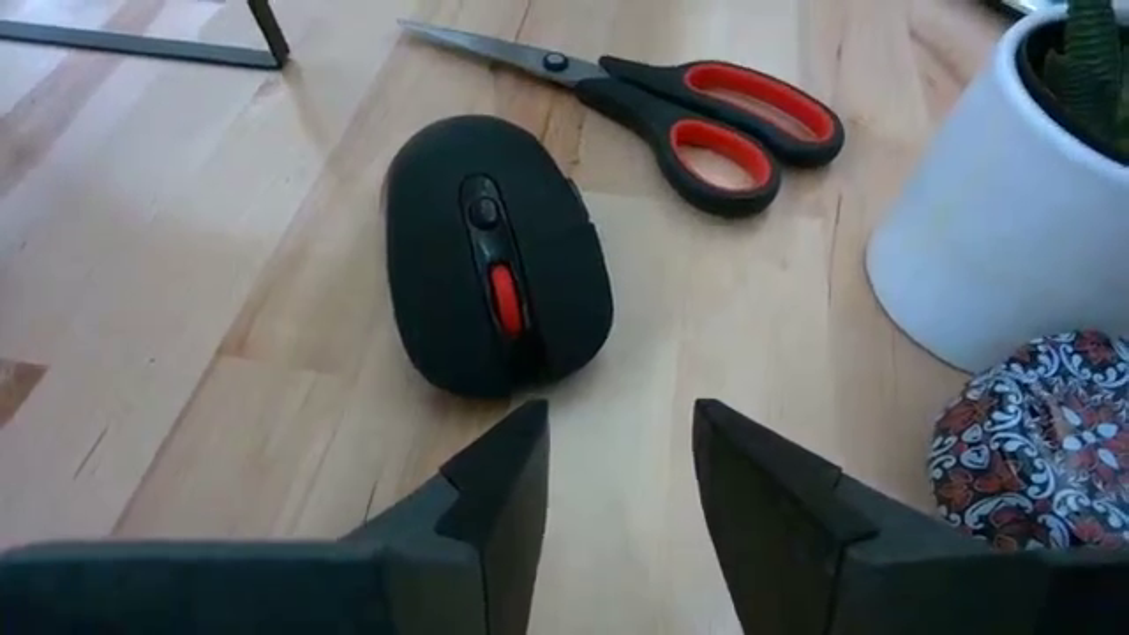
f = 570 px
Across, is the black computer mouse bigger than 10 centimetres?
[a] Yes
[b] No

b

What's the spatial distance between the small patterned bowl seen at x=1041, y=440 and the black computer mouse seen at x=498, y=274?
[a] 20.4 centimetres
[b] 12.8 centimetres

b

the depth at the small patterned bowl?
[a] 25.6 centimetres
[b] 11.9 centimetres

b

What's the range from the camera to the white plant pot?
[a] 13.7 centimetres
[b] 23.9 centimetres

a

